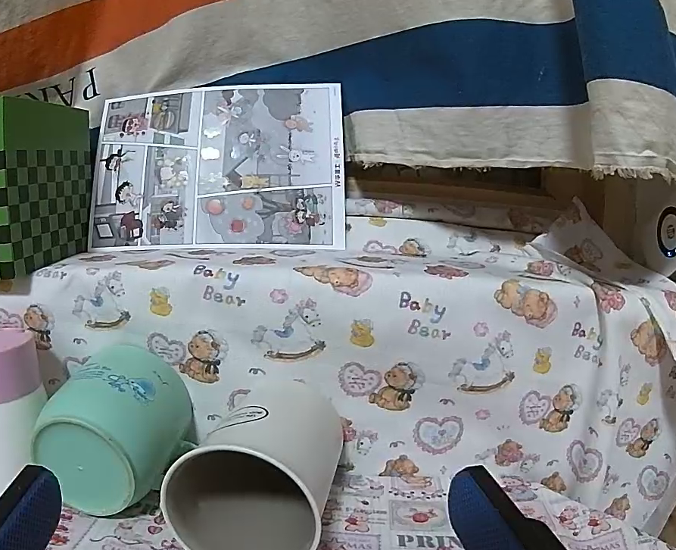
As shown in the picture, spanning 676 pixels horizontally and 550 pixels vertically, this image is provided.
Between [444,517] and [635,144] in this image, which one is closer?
[635,144]

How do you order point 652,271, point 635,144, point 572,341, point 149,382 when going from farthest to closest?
1. point 652,271
2. point 572,341
3. point 149,382
4. point 635,144

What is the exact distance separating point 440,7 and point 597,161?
0.161 metres

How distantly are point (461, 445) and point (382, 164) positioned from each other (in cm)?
22.6

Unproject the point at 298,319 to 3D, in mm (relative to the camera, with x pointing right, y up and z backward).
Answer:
(-25, -28, -293)

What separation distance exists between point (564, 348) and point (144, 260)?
12.26 inches

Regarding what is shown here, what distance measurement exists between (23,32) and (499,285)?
0.458m

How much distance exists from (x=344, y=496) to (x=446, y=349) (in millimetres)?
120

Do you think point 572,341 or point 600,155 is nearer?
point 600,155

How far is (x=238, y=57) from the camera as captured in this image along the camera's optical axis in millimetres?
402

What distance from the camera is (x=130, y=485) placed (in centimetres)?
22.4

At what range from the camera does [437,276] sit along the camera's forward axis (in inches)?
11.80

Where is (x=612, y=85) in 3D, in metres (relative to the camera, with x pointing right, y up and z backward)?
(0.160, 0.111, -0.218)

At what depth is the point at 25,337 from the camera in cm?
25.6

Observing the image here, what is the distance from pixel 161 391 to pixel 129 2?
1.231 ft

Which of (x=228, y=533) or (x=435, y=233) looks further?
(x=435, y=233)

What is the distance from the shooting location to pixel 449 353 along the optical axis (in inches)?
11.67

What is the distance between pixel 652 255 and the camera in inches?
13.77

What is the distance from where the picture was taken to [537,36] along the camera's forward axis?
0.292m

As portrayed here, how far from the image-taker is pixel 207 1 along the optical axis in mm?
369

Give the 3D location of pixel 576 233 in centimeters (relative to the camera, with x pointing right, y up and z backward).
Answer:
(22.1, 4.3, -38.8)

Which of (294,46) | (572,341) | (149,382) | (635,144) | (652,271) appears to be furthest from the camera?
(294,46)

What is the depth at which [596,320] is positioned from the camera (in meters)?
0.297
